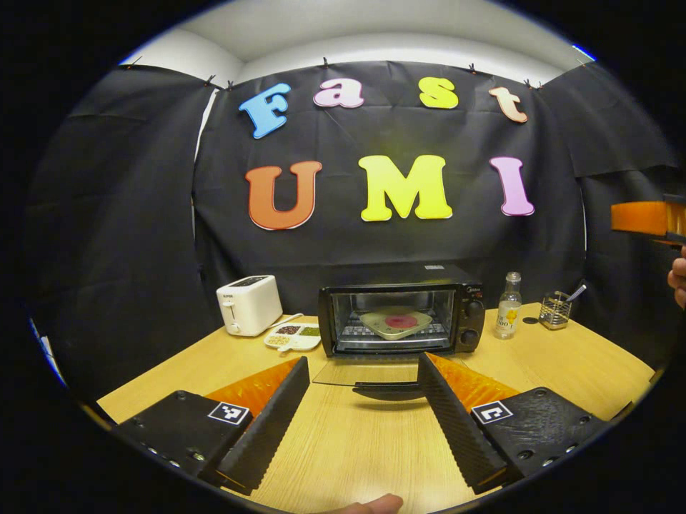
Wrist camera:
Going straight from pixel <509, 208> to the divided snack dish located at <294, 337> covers 0.860 m.
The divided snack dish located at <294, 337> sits 0.553 m from the camera.
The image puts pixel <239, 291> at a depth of 0.545 m.
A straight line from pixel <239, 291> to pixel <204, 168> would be 0.656 m long.
